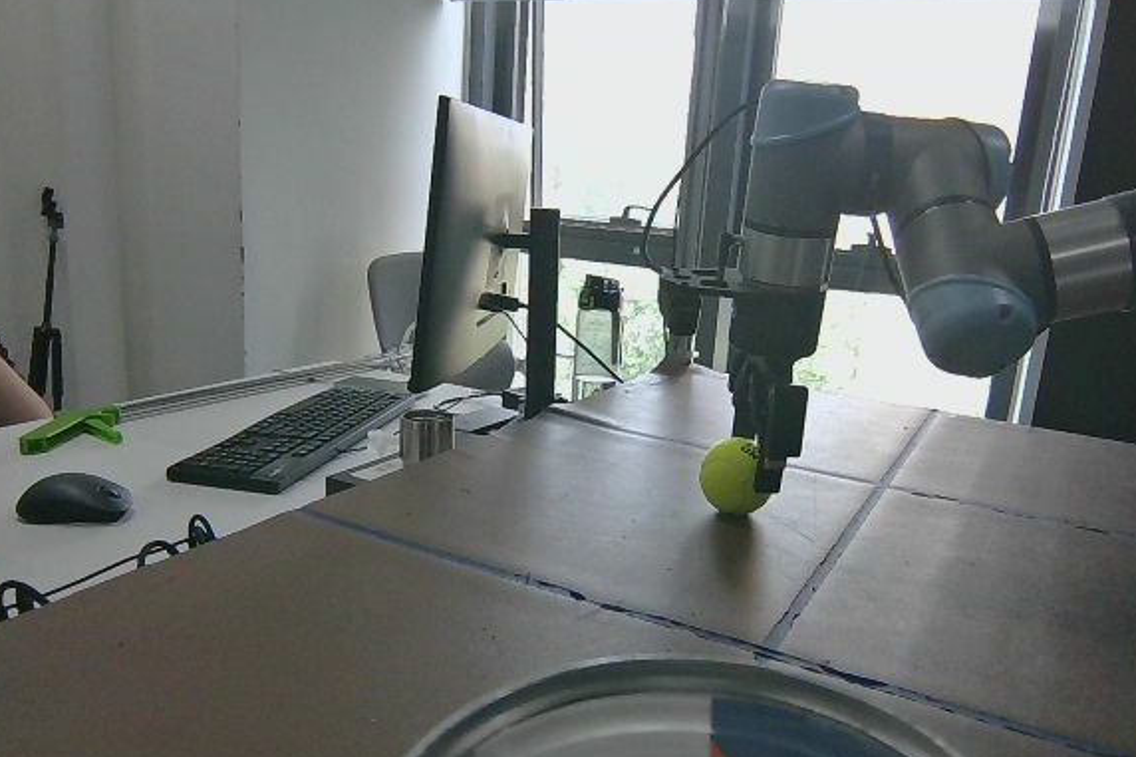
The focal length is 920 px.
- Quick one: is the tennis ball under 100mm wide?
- yes
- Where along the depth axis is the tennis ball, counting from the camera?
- 800mm
